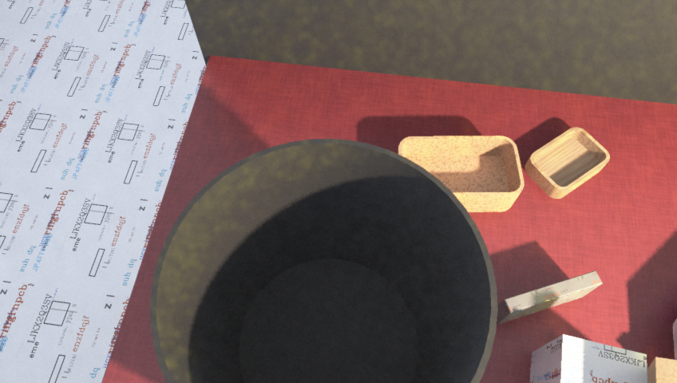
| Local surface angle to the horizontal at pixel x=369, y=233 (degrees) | 81 |
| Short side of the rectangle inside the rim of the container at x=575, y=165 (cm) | 5.2 |
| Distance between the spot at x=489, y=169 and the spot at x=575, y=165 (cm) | 10.8 |
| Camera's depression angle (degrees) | 62 |
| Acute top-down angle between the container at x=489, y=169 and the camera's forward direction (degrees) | 89 |
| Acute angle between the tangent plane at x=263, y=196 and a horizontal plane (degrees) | 88 |
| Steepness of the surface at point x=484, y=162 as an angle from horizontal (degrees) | 0 |
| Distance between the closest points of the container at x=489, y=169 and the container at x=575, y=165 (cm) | 2.2 |
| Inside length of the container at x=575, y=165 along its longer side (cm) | 8.1 |
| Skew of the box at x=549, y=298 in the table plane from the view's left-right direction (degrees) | 17 |
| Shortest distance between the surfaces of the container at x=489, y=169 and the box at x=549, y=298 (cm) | 10.7 |
